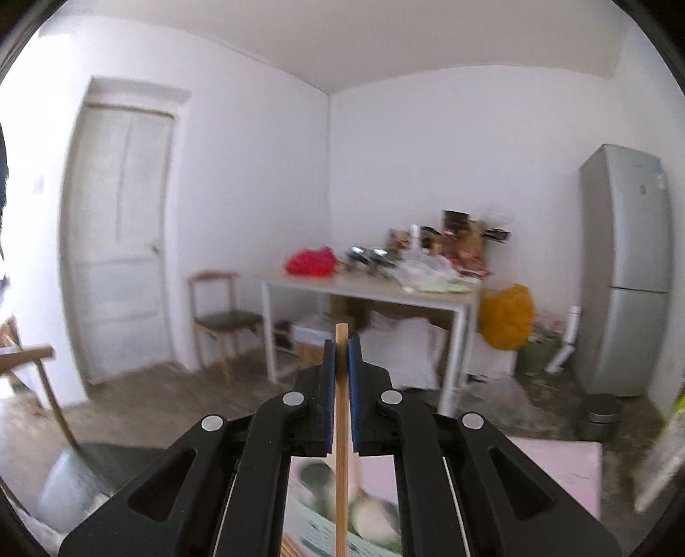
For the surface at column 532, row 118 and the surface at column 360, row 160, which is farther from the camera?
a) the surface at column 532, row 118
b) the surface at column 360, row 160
b) the surface at column 360, row 160
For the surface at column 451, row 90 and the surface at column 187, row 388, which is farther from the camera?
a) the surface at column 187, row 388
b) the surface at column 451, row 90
b) the surface at column 451, row 90
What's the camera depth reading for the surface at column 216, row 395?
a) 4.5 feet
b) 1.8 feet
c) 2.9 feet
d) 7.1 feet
a) 4.5 feet
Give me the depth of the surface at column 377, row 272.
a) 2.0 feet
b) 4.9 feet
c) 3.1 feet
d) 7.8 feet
b) 4.9 feet
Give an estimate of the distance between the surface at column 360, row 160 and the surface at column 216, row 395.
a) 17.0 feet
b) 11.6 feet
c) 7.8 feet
c) 7.8 feet
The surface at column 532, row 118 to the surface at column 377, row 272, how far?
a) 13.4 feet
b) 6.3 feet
b) 6.3 feet
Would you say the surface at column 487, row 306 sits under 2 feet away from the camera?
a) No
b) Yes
a) No
